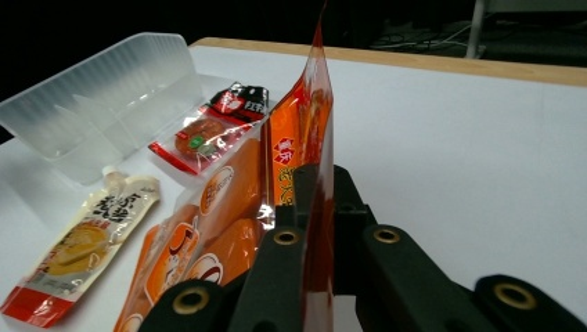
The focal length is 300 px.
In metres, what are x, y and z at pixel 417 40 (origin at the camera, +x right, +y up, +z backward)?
(0.790, 0.796, -1.901)

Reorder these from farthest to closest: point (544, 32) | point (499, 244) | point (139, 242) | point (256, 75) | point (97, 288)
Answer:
point (544, 32)
point (256, 75)
point (139, 242)
point (97, 288)
point (499, 244)

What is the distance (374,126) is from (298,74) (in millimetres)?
181

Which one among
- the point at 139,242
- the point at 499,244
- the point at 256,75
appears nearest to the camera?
the point at 499,244

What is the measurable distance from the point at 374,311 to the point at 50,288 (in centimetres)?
29.0

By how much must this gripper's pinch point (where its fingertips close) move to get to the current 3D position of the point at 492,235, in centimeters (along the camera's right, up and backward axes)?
(13.3, -4.3, -10.0)

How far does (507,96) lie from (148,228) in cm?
39.2

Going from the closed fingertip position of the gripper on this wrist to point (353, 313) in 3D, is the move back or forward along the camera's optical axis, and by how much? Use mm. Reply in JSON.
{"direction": "forward", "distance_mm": 84}

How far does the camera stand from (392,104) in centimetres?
35.1

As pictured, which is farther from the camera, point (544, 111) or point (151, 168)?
point (151, 168)

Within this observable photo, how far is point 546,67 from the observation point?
14.38 inches

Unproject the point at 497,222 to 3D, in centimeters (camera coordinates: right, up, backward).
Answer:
(15.0, -4.1, -21.9)

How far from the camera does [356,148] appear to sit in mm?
310

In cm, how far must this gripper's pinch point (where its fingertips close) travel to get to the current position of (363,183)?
17.2

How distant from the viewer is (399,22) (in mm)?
2104

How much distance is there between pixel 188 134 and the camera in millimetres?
360

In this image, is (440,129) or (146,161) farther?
(146,161)

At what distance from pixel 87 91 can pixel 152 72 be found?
105mm

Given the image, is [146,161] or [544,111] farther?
[146,161]

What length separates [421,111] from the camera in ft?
1.083

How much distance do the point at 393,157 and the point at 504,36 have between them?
193.0 centimetres

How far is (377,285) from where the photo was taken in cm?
6.1

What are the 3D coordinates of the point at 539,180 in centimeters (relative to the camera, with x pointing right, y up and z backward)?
(19.4, -1.2, -23.6)

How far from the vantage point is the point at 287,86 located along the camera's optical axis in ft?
1.437

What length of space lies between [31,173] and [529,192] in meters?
0.587

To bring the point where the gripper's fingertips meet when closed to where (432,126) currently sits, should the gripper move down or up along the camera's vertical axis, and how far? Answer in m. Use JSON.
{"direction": "up", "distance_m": 0.047}

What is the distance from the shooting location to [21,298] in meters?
0.247
